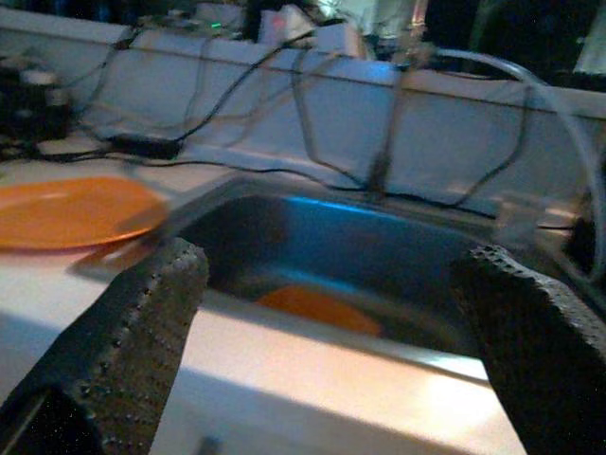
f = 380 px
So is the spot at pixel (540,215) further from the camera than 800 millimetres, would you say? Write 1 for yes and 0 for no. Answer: 0
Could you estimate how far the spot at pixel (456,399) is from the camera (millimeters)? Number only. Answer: 276
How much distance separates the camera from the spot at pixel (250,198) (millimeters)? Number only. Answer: 654
